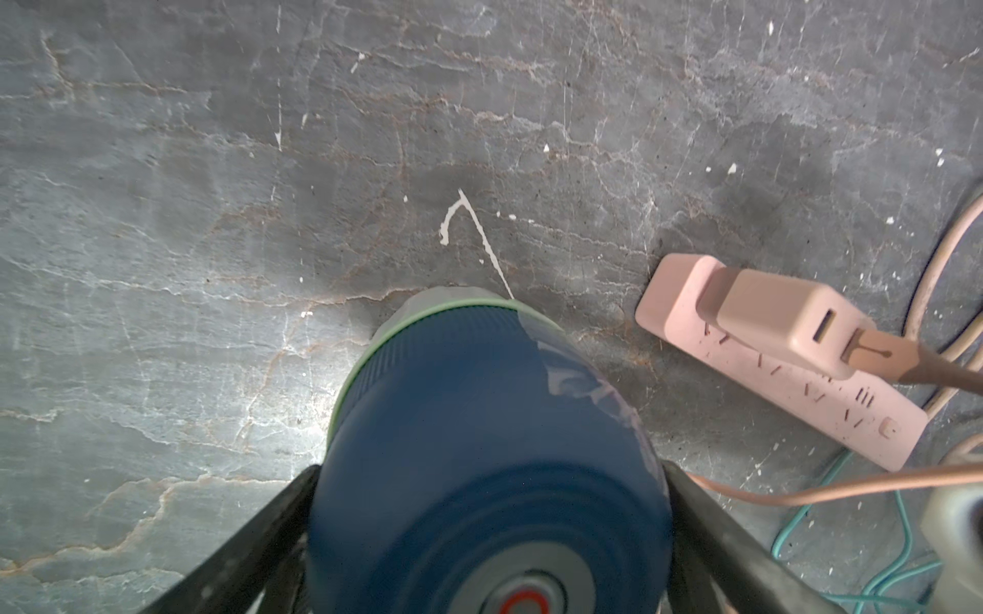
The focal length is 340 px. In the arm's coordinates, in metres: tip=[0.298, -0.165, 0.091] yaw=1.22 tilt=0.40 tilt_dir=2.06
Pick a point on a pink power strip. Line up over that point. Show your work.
Pink power strip: pixel (858, 410)
Where the gripper would land: (490, 487)
Gap right in the image ≈ 0.246 m
Gap up in the image ≈ -0.038 m, ignoring height (the point only appears above the landing spot because of the viewpoint)
Image right, in the arm's axes = (cos(yaw), sin(yaw)) = (cos(1.22), sin(1.22)) = (0.344, 0.939)
Image up, in the arm's axes = (-sin(yaw), cos(yaw)) = (-0.939, 0.344)
Move = gap right × image right + gap up × image up = 0.246 × (0.344, 0.939) + (-0.038) × (-0.939, 0.344) = (0.120, 0.218) m
Target = tip + move = (0.298, -0.165) + (0.120, 0.218) = (0.418, 0.053) m
Distance to move = √(0.120² + 0.218²) = 0.249 m
Lined up already (within 0.02 m)? 0.249 ≥ 0.02, so no
